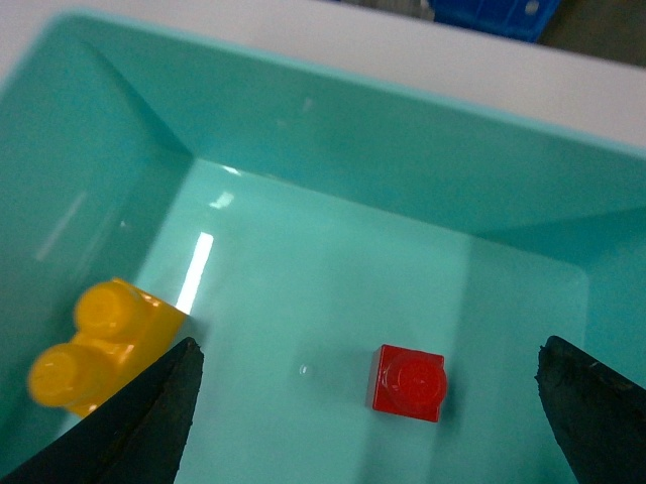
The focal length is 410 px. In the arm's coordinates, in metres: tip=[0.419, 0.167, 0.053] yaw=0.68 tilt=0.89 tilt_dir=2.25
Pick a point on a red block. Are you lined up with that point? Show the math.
Red block: at (410, 382)
Where the gripper would land if lowered vertically: (344, 378)
Error right in the image ≈ 0.027 m
Error up in the image ≈ -0.004 m
Image right, in the arm's axes = (cos(yaw), sin(yaw)) = (cos(0.68), sin(0.68)) = (0.778, 0.629)
Image up, in the arm's axes = (-sin(yaw), cos(yaw)) = (-0.629, 0.778)
Move = error right * image right + error up * image up = 0.027 * (0.778, 0.629) + (-0.004) * (-0.629, 0.778) = (0.024, 0.014) m
Goal = tip + move = (0.419, 0.167) + (0.024, 0.014) = (0.443, 0.181) m
Distance to move = sqrt(0.024^2 + 0.014^2) = 0.028 m
Lined up (within 0.02 m)? 0.028 >= 0.02, so no
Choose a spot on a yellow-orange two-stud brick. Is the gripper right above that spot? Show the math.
Yellow-orange two-stud brick: at (95, 342)
Where the gripper would land if lowered vertically: (344, 378)
Error right in the image ≈ -0.118 m
Error up in the image ≈ 0.012 m
Image right, in the arm's axes = (cos(yaw), sin(yaw)) = (cos(0.68), sin(0.68)) = (0.778, 0.629)
Image up, in the arm's axes = (-sin(yaw), cos(yaw)) = (-0.629, 0.778)
Move = error right * image right + error up * image up = -0.118 * (0.778, 0.629) + 0.012 * (-0.629, 0.778) = (-0.099, -0.065) m
Goal = tip + move = (0.419, 0.167) + (-0.099, -0.065) = (0.320, 0.102) m
Distance to move = sqrt((-0.099)^2 + (-0.065)^2) = 0.118 m
Lined up (within 0.02 m)? 0.118 >= 0.02, so no
